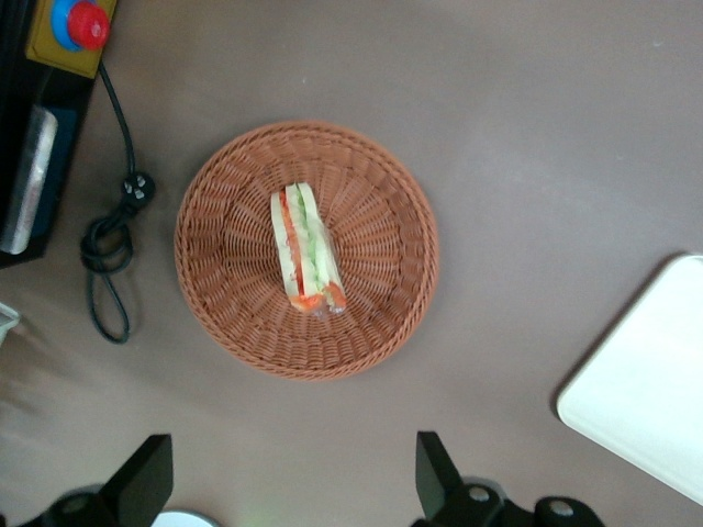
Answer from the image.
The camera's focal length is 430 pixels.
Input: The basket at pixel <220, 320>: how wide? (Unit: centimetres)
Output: 29.6 centimetres
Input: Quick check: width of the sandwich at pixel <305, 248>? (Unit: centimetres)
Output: 5.6 centimetres
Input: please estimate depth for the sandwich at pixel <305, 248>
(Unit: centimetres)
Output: 44.3 centimetres
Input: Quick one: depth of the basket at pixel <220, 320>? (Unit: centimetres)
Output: 50.1 centimetres
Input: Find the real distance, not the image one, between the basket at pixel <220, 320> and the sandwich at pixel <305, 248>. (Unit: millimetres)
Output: 147 millimetres
